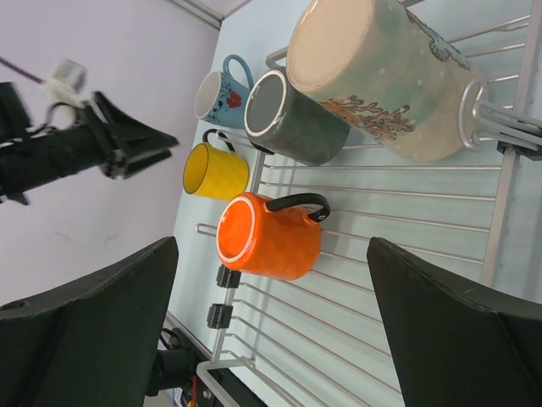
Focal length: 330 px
When the beige mug at x=377, y=68 and the dark grey mug at x=284, y=123 are compared, the object farther from the robot's fingertips is the dark grey mug.
With the yellow mug at x=215, y=174 and the orange mug at x=269, y=237 compared, the object at the smaller distance from the fingertips is the orange mug.
Pushing the dish rack at x=306, y=338 to the beige mug at x=377, y=68 moves it, in depth from the camera, closer
In this picture, the yellow mug at x=215, y=174 is positioned, with respect to the dish rack at x=306, y=338, to the left.
Toward the dish rack at x=306, y=338, the beige mug at x=377, y=68 must move in the image in this vertical direction: down.
